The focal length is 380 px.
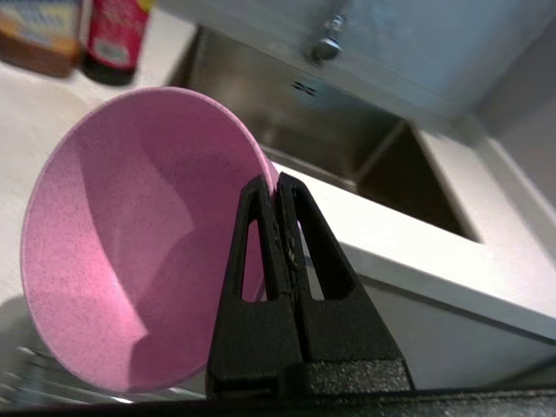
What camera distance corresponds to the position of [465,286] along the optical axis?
458 millimetres

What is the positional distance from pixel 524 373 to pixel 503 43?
1.933ft

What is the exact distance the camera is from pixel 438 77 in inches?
31.31

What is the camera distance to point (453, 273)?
18.15 inches

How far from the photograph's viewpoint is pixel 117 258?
7.41 inches

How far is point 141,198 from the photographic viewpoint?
19.2 cm

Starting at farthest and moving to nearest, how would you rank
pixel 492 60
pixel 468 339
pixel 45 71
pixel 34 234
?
1. pixel 492 60
2. pixel 468 339
3. pixel 45 71
4. pixel 34 234

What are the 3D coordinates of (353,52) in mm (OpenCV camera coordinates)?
(147, -309, 761)

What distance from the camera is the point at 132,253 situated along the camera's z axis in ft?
0.622

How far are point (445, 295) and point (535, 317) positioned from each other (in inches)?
4.97

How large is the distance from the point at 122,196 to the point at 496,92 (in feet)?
2.789

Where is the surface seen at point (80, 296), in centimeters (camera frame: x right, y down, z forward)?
(-9.3, 4.1, 16.8)

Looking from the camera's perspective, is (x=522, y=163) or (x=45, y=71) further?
(x=522, y=163)

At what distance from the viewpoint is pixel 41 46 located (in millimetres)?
365

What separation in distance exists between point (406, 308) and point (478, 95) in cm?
55.5

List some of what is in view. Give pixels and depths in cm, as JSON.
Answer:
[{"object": "small pink bowl", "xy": [126, 237], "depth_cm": 19.1}]

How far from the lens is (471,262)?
1.609ft

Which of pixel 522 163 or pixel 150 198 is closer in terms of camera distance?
pixel 150 198
